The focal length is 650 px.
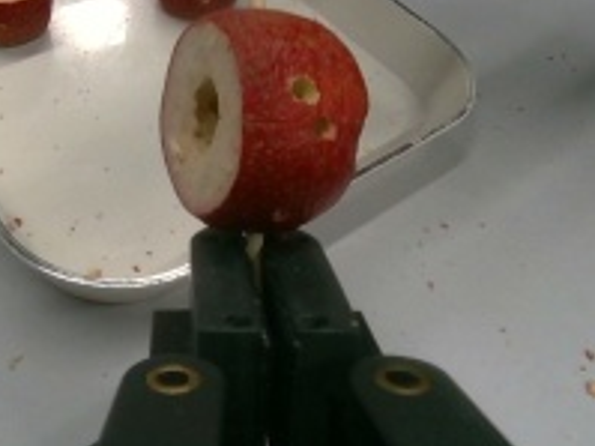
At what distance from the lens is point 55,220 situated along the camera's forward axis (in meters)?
0.15

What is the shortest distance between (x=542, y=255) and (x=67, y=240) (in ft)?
0.42

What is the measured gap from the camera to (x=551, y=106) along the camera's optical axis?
0.24 metres

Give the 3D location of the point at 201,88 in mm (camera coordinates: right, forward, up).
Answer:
(-14, 92, 19)

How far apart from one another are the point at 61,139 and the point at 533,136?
0.494 ft

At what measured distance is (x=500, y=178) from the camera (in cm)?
21.0

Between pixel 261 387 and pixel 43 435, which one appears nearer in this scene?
pixel 261 387

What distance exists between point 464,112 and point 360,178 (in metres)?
0.04

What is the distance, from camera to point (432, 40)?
21.6 cm

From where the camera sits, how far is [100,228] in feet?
0.51

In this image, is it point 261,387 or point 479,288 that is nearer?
point 261,387

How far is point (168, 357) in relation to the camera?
74 mm

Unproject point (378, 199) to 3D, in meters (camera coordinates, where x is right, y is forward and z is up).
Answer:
(0.022, 0.190, 0.007)

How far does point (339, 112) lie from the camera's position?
8.8 cm

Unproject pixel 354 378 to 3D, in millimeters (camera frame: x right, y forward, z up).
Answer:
(6, 73, -17)

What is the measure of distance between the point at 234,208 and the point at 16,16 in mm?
122

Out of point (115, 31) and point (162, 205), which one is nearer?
point (162, 205)

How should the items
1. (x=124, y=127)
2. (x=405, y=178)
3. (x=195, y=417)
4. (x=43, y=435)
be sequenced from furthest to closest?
1. (x=405, y=178)
2. (x=124, y=127)
3. (x=43, y=435)
4. (x=195, y=417)

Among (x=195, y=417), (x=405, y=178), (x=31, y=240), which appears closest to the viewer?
(x=195, y=417)

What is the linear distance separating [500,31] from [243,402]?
225mm

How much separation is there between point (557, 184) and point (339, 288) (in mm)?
150

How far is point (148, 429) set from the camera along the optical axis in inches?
2.39

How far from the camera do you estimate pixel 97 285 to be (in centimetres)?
12.8
